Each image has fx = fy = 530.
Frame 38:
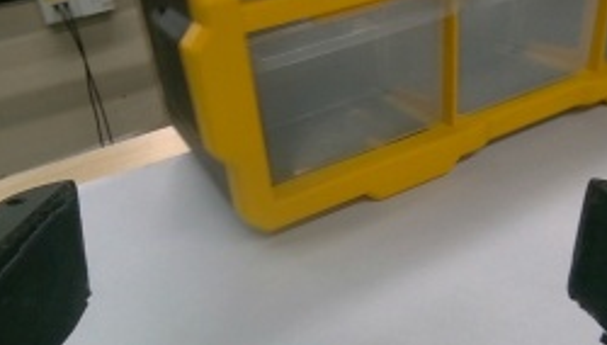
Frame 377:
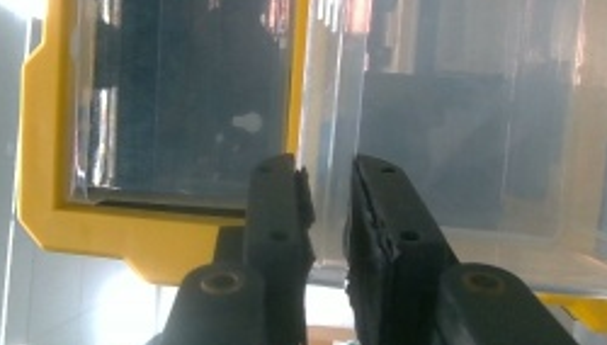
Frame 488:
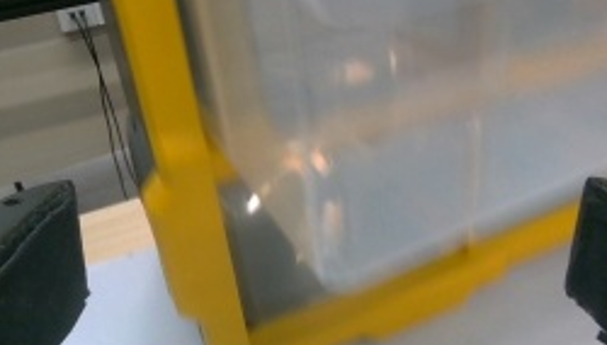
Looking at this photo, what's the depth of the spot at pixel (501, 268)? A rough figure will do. 27 centimeters
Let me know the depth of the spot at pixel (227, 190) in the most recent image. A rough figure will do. 20 centimeters
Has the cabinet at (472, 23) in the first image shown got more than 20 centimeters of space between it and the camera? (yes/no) yes
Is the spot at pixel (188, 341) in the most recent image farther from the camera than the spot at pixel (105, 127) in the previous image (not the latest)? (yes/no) yes
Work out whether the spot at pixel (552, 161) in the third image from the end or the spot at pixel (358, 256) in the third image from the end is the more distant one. the spot at pixel (552, 161) in the third image from the end
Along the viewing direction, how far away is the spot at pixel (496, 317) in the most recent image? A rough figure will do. 26 centimeters
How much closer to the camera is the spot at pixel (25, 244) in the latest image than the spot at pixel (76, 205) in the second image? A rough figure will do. 12 centimeters
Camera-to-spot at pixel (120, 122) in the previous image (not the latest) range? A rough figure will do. 20 centimeters
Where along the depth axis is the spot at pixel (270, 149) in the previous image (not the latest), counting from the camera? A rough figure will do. 19 centimeters
